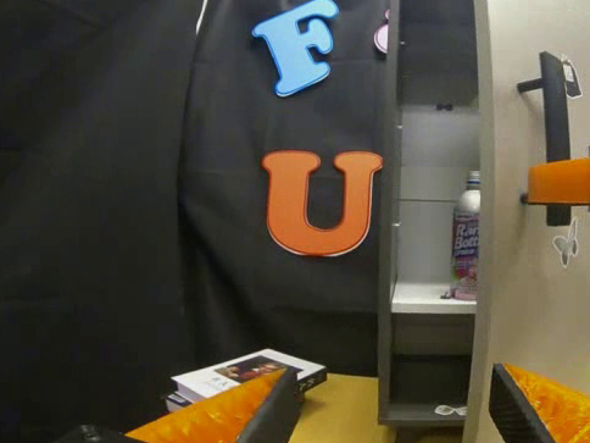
Please report the distance between the lens and the spot at pixel x=433, y=23. Measure in cm. Digits only.
68.7
For this image, determine the depth of the cabinet near x=411, y=160. Measure in cm. Digits only.
71.2
What is the depth value of the spot at pixel x=245, y=131 in cm? Digits only.
102.6
